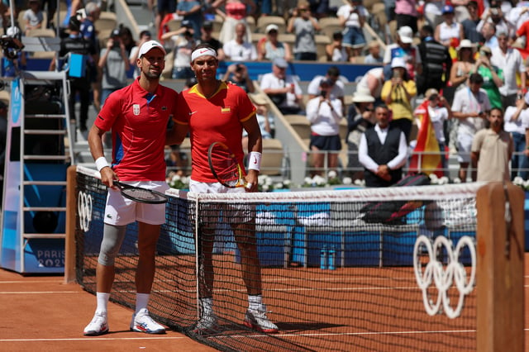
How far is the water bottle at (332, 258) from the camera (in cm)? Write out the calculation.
Opposite edges: (332, 247), (332, 270)
Actual size ≈ 29.5 cm
Size in pixels = 270 − 247 = 23 px
Focal length ≈ 980 px
Distance = focal length × actual size / size in pixels = 980 × 29.5 / 23 = 1257.0 cm
